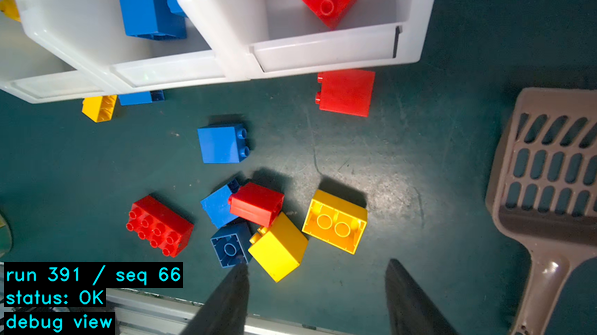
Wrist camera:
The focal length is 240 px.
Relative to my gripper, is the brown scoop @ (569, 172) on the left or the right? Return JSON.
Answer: {"value": "right"}
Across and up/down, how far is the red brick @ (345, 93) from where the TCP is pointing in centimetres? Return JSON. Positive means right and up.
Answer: {"right_cm": 2.8, "up_cm": 3.7}
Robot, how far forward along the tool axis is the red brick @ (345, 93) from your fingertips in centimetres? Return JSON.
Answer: {"value_cm": 11.4}
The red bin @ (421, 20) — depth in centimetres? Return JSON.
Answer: {"value_cm": 12.7}
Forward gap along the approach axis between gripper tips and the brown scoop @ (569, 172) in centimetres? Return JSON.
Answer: {"value_cm": 7.8}
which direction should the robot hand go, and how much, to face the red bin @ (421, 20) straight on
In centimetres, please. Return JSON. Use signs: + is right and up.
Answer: {"right_cm": 6.1, "up_cm": 8.5}
